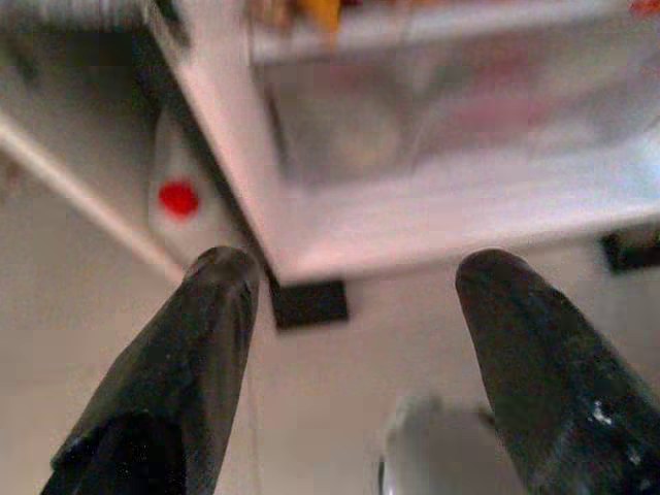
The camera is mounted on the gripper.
Quick one: depth of the point at x=272, y=260?
A. 51.7 centimeters
B. 36.3 centimeters
C. 73.7 centimeters
D. 105.0 centimeters
Answer: A.
what is distance of the point at x=421, y=93 to the camera
A. 19.3 centimeters
B. 42.4 centimeters
Answer: B.
which of the point at x=306, y=365 and the point at x=308, y=73 does the camera see from farther away
A. the point at x=306, y=365
B. the point at x=308, y=73
Answer: A.
Distance of the point at x=259, y=31 from the lens?
A. 52.8 centimeters
B. 32.4 centimeters
Answer: B.
What distance is the point at x=639, y=195 from the camera at?
A. 58.8 centimeters
B. 96.9 centimeters
C. 159.8 centimeters
Answer: A.
In this picture, how far from the camera is the point at x=159, y=240?
A. 102.1 centimeters
B. 11.0 centimeters
C. 23.1 centimeters
D. 48.6 centimeters
Answer: D.
